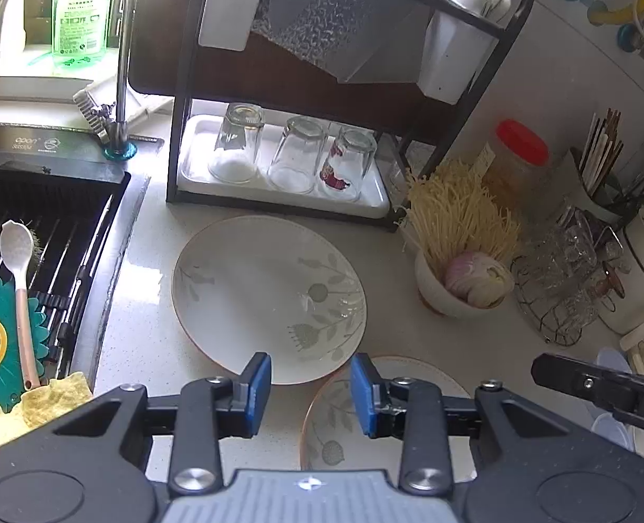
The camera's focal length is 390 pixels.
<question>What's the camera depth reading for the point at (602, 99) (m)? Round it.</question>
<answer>Roughly 0.51 m.</answer>
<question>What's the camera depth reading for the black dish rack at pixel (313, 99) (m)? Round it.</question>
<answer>Roughly 0.44 m.</answer>
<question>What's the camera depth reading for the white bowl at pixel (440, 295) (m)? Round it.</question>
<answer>Roughly 0.40 m.</answer>
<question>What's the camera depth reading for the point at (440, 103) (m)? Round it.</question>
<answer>Roughly 0.45 m.</answer>
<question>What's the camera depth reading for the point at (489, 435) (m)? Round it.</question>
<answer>Roughly 0.08 m.</answer>
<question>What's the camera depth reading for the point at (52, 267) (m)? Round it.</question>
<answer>Roughly 0.40 m.</answer>
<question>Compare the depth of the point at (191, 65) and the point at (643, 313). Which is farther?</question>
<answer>The point at (643, 313) lies farther out.</answer>
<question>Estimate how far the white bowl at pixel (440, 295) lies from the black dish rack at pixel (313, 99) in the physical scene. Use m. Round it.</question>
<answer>Approximately 0.26 m.</answer>
